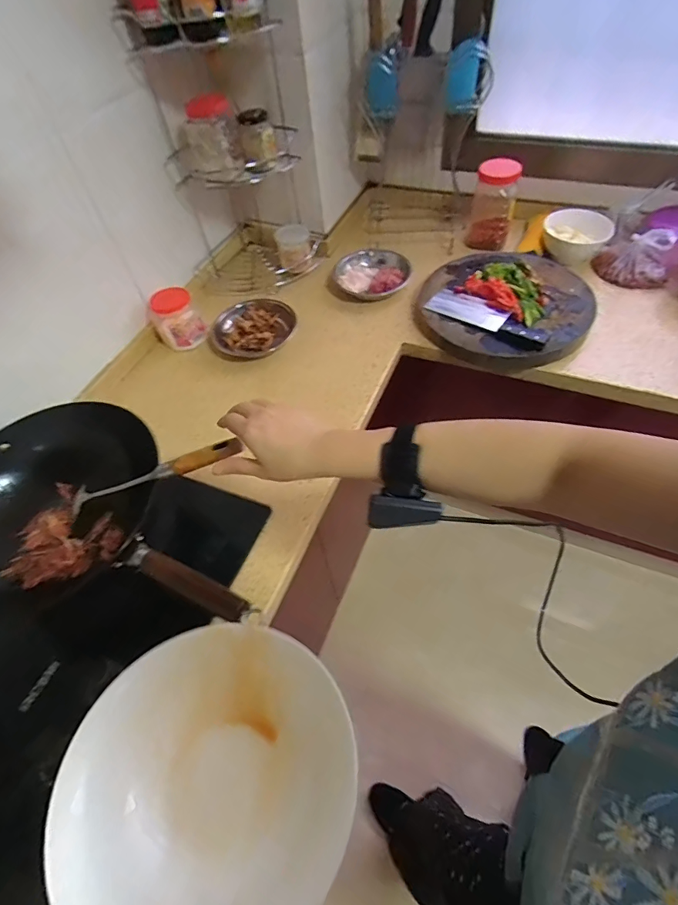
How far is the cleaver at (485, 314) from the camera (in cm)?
98.6
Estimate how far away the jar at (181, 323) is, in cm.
102.8
